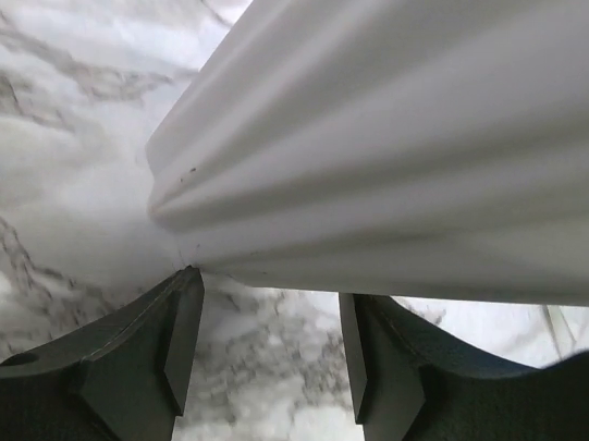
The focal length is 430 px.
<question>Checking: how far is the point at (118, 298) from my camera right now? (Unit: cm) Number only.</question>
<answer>14.7</answer>
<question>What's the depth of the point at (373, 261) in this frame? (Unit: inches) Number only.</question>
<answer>3.5</answer>
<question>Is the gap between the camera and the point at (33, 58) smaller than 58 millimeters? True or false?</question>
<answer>false</answer>
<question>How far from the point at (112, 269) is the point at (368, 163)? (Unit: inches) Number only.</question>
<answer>4.3</answer>
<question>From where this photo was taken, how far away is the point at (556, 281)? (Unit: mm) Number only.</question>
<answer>61</answer>
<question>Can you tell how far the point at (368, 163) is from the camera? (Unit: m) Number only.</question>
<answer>0.072</answer>
